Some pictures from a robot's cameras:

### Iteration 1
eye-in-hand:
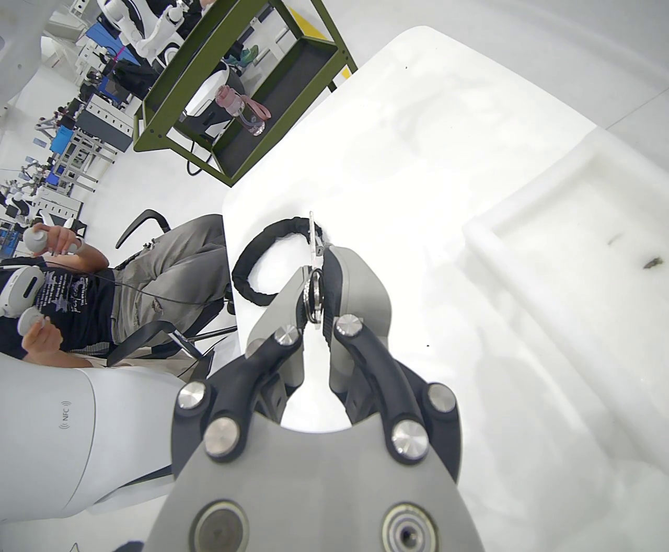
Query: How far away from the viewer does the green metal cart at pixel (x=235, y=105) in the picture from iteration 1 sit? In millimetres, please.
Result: Around 928mm
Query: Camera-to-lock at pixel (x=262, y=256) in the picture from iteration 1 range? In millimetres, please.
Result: Around 505mm

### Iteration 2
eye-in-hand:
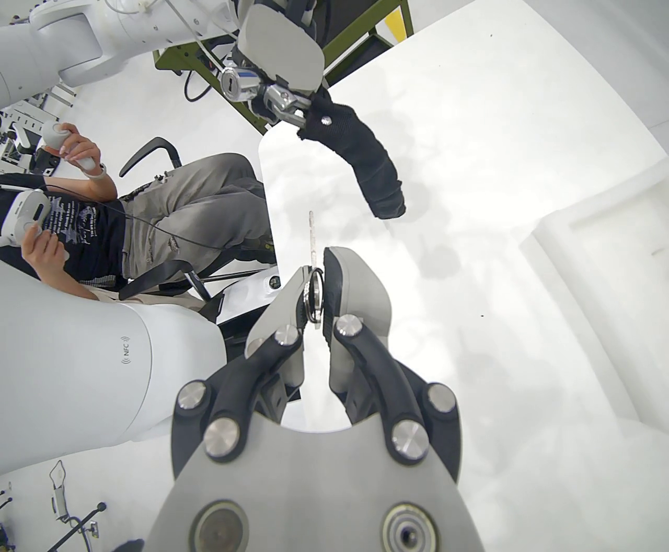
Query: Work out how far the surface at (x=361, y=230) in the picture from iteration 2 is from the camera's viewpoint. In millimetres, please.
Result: Around 446mm
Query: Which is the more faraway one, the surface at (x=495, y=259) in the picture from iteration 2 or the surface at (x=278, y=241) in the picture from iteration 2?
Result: The surface at (x=278, y=241) in the picture from iteration 2
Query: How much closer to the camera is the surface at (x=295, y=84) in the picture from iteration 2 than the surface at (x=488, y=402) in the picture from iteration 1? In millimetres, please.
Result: 91mm
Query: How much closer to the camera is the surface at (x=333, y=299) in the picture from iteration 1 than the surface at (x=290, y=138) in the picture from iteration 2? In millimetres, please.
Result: 469mm
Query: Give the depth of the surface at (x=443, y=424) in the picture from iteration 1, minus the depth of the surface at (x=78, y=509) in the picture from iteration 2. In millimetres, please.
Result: -1564mm
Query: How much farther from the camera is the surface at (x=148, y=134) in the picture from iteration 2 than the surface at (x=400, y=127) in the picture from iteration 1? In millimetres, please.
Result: 1754mm
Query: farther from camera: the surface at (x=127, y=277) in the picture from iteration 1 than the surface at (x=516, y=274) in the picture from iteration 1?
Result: Yes
